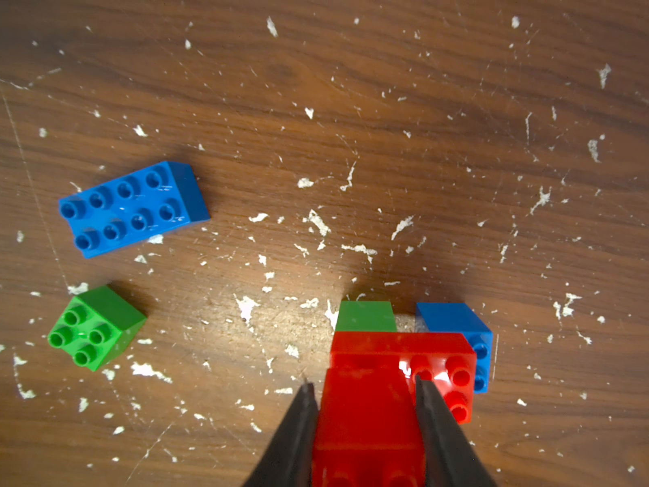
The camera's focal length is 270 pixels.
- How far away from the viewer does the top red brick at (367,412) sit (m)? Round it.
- Relative to the camera, the top red brick at (367,412) sits at a depth of 0.08 m.
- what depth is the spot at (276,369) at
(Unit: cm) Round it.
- The depth of the spot at (276,369) is 18 cm.
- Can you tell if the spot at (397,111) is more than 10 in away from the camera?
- No.
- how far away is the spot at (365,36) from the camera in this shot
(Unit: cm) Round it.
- The range from the camera to the spot at (365,36) is 15 cm.
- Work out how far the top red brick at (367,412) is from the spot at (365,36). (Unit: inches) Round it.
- The segment joining the top red brick at (367,412) and the spot at (365,36) has a length of 7 in.
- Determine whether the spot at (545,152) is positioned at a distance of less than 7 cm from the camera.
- No.
